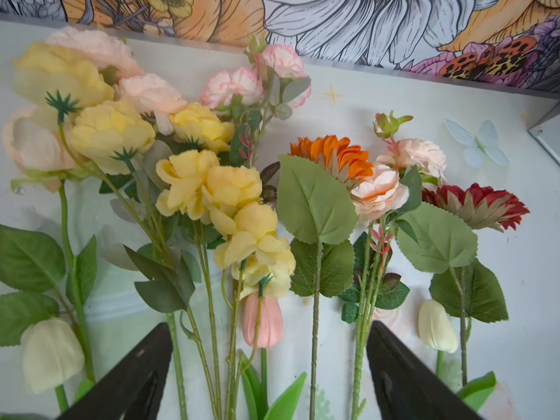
The orange flower — depth? Approx. 21.6 cm
Which way, up or down in its own camera frame, should the end effector shift to point directly at the orange flower? Up
How much more must the gripper move forward for its fingers to be level with the thin green stem seen at (320, 245)? Approx. 12.2 cm
Give me the side offset to the orange flower, measured from the fingertips. 6.5 cm right
